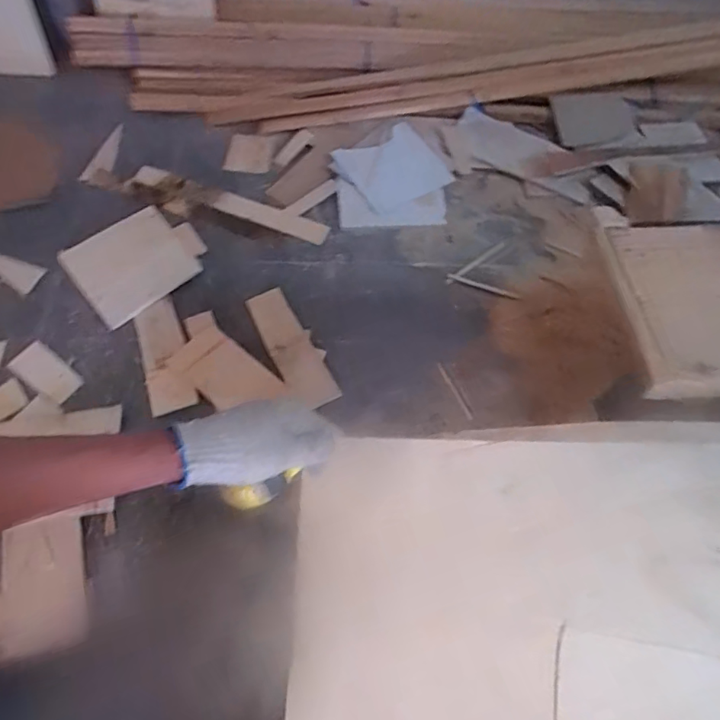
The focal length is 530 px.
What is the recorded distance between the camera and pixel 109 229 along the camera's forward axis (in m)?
1.734

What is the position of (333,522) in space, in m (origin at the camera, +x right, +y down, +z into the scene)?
(-0.029, 0.179, 0.582)

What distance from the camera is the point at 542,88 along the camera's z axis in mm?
2018

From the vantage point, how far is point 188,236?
1763 millimetres

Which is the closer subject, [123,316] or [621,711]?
[621,711]

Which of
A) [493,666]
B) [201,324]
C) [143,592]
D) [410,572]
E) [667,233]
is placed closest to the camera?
[493,666]

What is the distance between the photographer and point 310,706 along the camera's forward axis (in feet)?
1.654

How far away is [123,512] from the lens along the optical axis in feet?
4.426

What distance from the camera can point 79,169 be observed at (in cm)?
194.8

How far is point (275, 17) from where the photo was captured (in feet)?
7.010

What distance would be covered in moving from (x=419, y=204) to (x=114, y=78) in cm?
143.2

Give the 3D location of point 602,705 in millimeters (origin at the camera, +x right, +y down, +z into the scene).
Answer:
(207, 295, 452)

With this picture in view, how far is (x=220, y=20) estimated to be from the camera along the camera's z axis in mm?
2165

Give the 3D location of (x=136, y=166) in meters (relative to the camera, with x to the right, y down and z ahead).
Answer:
(-0.827, -0.714, 1.952)

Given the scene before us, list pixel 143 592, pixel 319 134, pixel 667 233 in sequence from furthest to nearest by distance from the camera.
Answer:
pixel 319 134
pixel 143 592
pixel 667 233

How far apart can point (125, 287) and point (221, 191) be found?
21.84 inches

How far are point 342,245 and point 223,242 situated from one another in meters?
0.400

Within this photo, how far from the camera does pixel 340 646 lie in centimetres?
53.5

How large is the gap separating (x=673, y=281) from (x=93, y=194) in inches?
72.97

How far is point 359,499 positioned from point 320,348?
1044 millimetres

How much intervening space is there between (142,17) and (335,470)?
2.328m

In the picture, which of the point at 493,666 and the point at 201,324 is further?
the point at 201,324

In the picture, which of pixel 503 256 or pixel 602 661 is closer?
pixel 602 661
